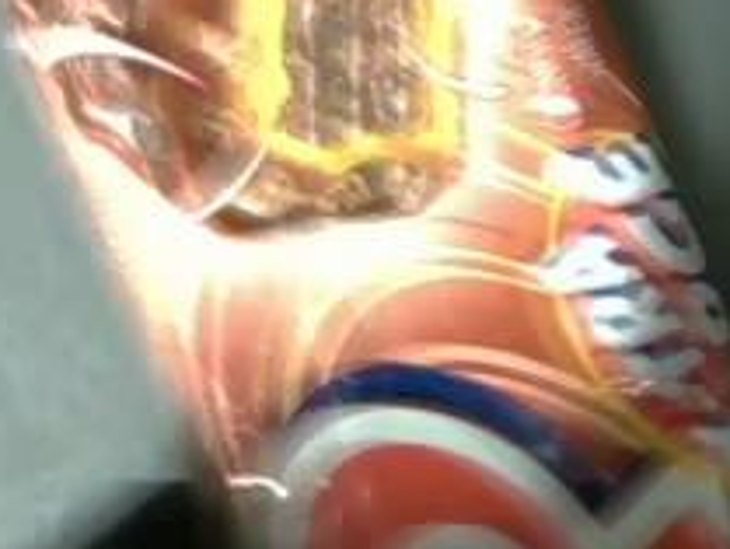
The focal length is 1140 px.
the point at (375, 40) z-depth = 8.6 centimeters
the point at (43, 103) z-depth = 9.1 centimeters
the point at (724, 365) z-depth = 8.7 centimeters
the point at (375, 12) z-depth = 8.6 centimeters
